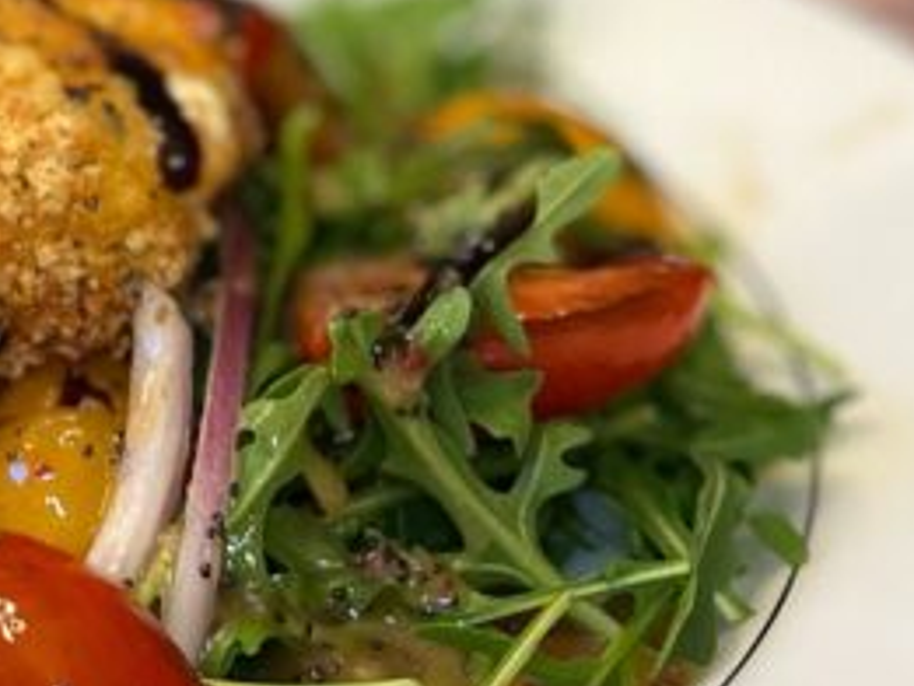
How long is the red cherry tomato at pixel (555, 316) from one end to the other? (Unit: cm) 4.1
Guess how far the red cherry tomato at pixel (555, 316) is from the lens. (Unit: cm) 43.7
